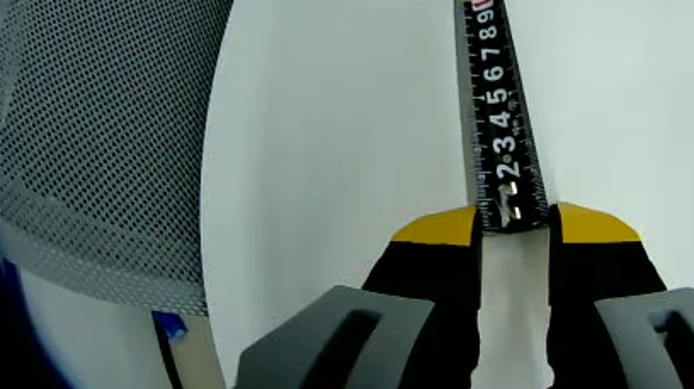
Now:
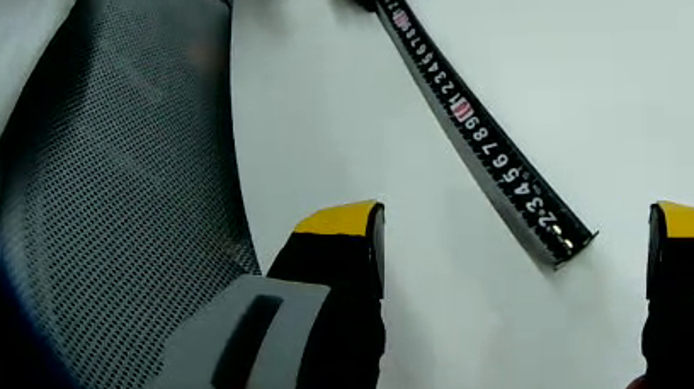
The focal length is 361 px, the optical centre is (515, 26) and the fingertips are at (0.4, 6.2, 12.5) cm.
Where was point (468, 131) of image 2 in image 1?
[476, 25]
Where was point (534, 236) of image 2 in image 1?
[481, 185]
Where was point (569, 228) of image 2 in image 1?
[526, 194]
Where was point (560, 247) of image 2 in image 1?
[499, 214]
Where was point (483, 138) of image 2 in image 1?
[488, 39]
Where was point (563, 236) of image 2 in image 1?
[515, 202]
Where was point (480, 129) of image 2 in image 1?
[490, 27]
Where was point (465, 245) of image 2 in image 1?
[410, 153]
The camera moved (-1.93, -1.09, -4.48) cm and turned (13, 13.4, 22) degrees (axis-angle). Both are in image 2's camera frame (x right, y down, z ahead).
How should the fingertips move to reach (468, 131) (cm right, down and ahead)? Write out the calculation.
In image 1: (476, 25)
Lens distortion: small
Corrected for the turn = (476, 25) rotated by (-13, -13.4, -22) degrees = (405, 142)
Parallax in x = 405 − 468 = -63 px
Pixels from centre = 405 − 515 = -110 px
Depth = (focal length × move right − pixels from centre × move ahead) ÷ parallax = (361 × (-1.93) − (-110) × (-4.48)) ÷ (-63) = (-696.73 − 492.8) ÷ (-63) = -1189.53 ÷ (-63) = 18.9 cm
Right of the camera ≈ -2.6 cm
Down from the camera ≈ 5.7 cm
From the fingertips = (right, down, depth) − fingertips = (-2.6, 5.7, 18.9) − (0.4, 6.2, 12.5) = (-3.0, -0.5, 6.4) cm
Would the fingertips close on that exact spot? no
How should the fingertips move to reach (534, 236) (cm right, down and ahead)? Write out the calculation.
In image 1: (481, 185)
Lens distortion: too large to triangulate
Depth ≈ 14.9 cm
Right of the camera ≈ 0.9 cm
Down from the camera ≈ 9.9 cm
From the fingertips = (right, down, depth) − fingertips = (0.9, 9.9, 14.9) − (0.4, 6.2, 12.5) = (0.5, 3.7, 2.4) cm
Would the fingertips close on that exact spot? no
